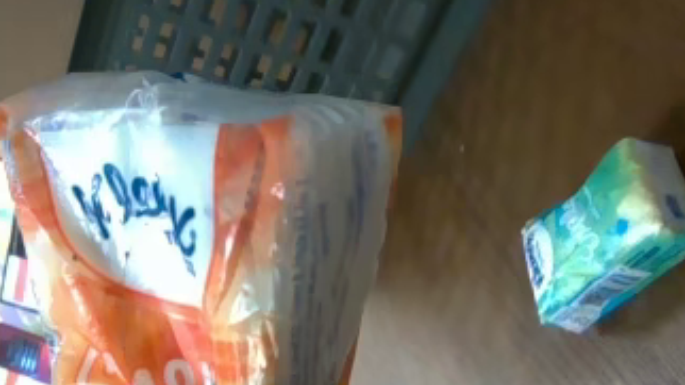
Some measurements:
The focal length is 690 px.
the green packet aperture needed (cm) ... 5
the green packet end-to-end length (cm) ... 7
the green packet camera depth (cm) ... 26
